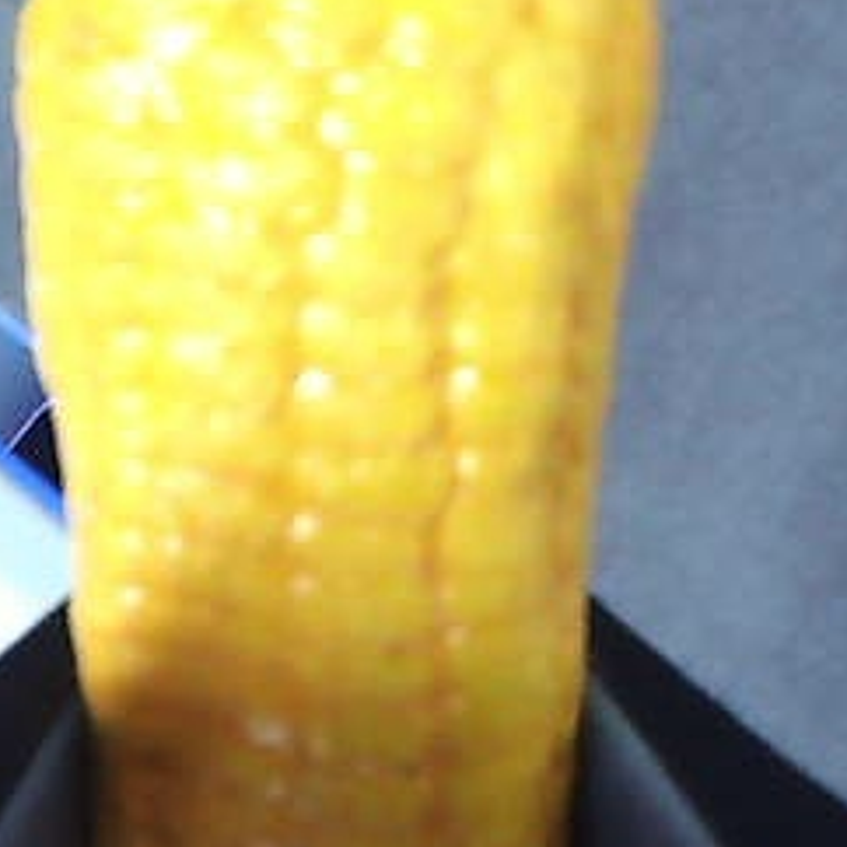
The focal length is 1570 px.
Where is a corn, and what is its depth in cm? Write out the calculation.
Pixel: (341, 358)
Edge pixels: (61, 434), (600, 434)
Size in the image = 600 - 61 = 539 px
Real size ≈ 3.4 cm
Distance from the camera = focal length · real size / size in the image = 1570 · 3.4 / 539 = 9.9 cm
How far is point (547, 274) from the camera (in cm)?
9.3
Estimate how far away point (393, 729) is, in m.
0.10
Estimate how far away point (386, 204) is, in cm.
8.9
